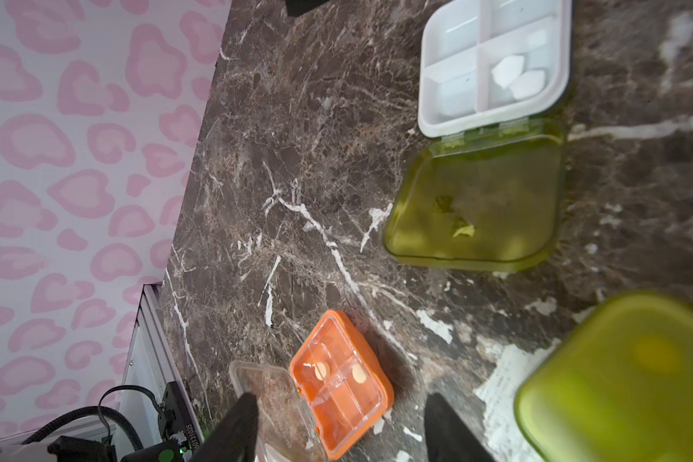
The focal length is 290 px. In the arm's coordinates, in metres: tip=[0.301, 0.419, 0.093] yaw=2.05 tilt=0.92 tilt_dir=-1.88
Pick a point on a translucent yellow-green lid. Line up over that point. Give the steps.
Translucent yellow-green lid: at (475, 211)
Spot straight below the gripper: (444, 362)
Error right in the picture ≈ 0.021 m
Error up in the picture ≈ 0.075 m
Picture right, in the arm's axes = (cos(yaw), sin(yaw)) = (cos(2.05), sin(2.05)) = (-0.461, 0.887)
Picture up, in the arm's axes = (-sin(yaw), cos(yaw)) = (-0.887, -0.461)
Move = error right * picture right + error up * picture up = 0.021 * (-0.461, 0.887) + 0.075 * (-0.887, -0.461) = (-0.076, -0.016) m
Target = tip + move = (0.301, 0.419) + (-0.076, -0.016) = (0.225, 0.403) m
Distance to move = sqrt((-0.076)^2 + (-0.016)^2) = 0.078 m
Lined up before moving (within 0.02 m)? 0.078 >= 0.02, so no
